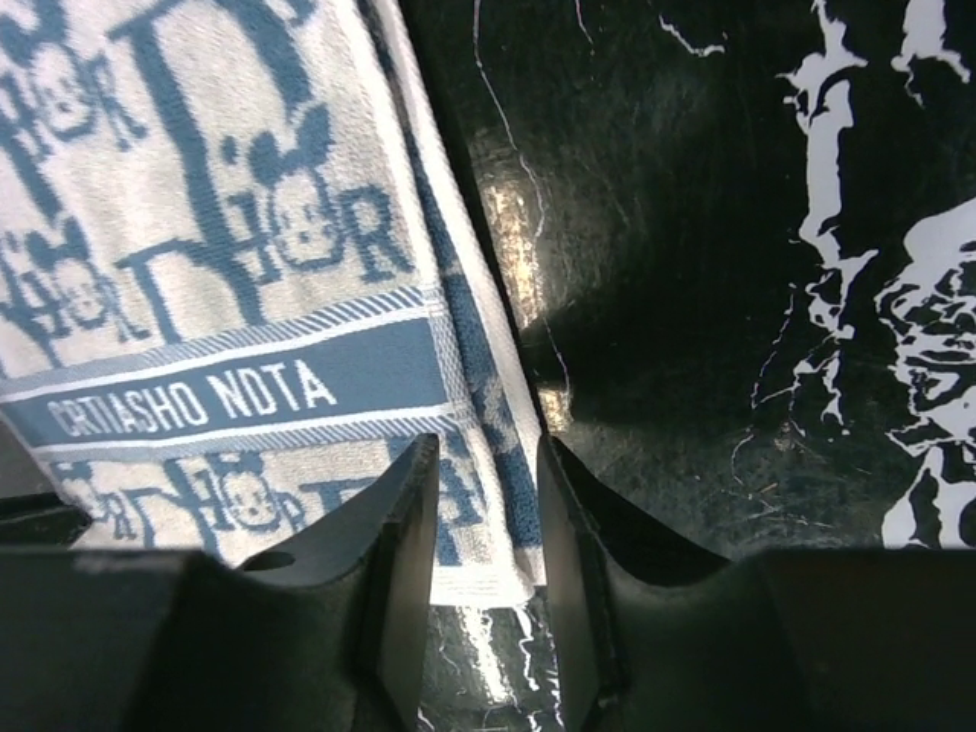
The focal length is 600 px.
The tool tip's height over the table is 2.0 cm.
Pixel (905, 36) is 0.0 cm above the table.
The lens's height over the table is 13.6 cm.
